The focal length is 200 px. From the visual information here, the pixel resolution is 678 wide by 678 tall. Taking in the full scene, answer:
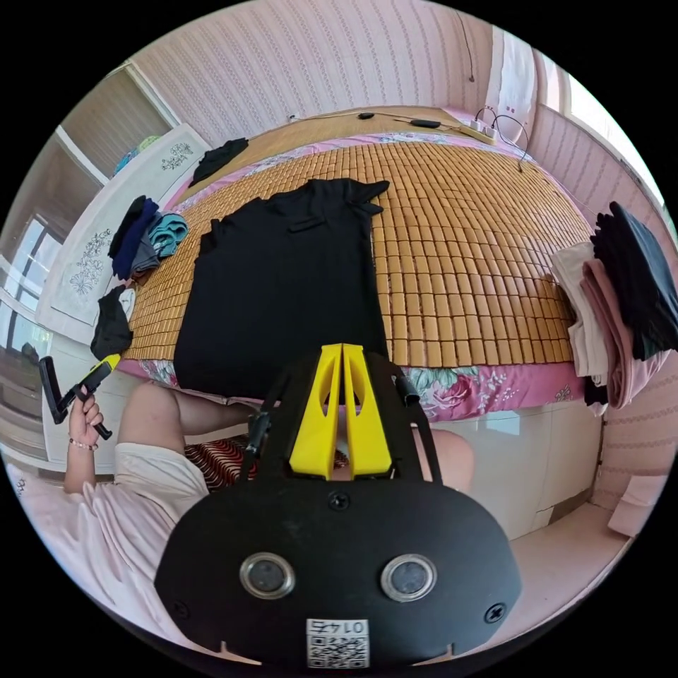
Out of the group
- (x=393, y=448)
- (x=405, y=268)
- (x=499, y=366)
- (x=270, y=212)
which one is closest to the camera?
(x=393, y=448)

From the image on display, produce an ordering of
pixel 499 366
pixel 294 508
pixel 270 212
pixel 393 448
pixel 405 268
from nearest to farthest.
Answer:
1. pixel 294 508
2. pixel 393 448
3. pixel 499 366
4. pixel 405 268
5. pixel 270 212

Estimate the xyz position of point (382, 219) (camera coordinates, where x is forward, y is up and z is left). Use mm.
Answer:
(403, 297, -98)

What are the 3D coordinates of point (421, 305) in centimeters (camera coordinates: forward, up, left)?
(32.7, 7.2, -14.3)

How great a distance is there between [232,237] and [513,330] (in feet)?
2.417

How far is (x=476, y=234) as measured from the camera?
34.0cm

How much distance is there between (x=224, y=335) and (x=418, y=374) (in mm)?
398

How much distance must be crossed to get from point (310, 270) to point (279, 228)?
19.8 cm

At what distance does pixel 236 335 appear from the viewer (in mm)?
388

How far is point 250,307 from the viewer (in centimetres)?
39.9

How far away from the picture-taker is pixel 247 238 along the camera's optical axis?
475 millimetres

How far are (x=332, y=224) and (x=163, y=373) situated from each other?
0.624 meters

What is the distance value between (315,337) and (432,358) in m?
0.202

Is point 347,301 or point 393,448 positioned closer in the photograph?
point 393,448

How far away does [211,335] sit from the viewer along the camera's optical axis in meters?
0.406

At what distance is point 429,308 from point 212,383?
1.575 ft

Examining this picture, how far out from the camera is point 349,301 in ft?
1.156

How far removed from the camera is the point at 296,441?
0.213ft

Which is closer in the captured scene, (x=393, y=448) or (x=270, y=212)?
(x=393, y=448)

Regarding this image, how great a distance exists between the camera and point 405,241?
1.213ft

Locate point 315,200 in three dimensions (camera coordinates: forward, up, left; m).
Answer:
(0.464, 0.407, 0.070)

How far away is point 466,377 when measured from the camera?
28.0cm

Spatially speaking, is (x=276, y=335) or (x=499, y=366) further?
(x=276, y=335)
